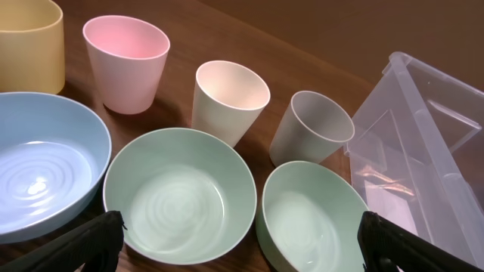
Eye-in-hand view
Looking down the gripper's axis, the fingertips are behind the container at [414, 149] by 13.5 cm.
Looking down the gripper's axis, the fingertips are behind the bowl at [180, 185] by 12.6 cm.
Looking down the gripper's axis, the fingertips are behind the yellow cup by 15.1 cm.
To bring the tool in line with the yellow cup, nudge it left.
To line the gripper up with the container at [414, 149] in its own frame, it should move 16.5 cm to the right and 4.3 cm down.
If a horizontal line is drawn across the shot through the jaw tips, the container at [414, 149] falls above it.
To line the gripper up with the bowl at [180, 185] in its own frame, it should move 6.1 cm to the left and 7.8 cm down.
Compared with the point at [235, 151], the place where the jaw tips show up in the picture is lower.
